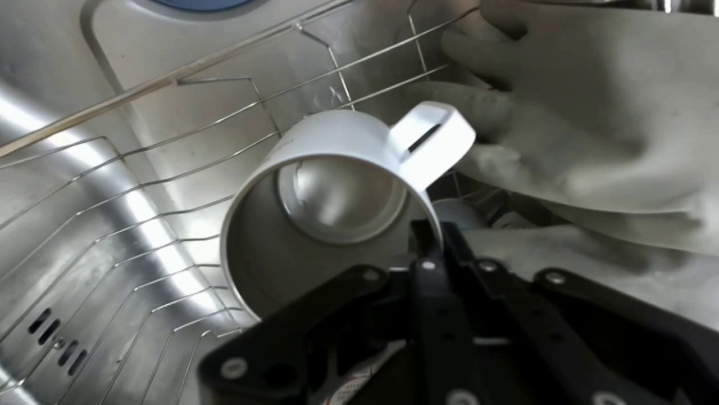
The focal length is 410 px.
> Which one is less deep in the scene, pixel (221, 318) or pixel (6, 134)?
pixel (6, 134)
> What is the distance between the camera and pixel (83, 125)?
35.0 cm
> When you look at this photo, can you tell me which of the two, pixel (690, 344) or pixel (209, 219), is positioned farther away from the camera that took it?
pixel (209, 219)
> distance camera pixel (41, 306)
27.7 cm
> From the camera, how far is pixel (652, 52)?
17.1 cm
> How far off is pixel (690, 344) from pixel (221, 318)?
39.4 cm
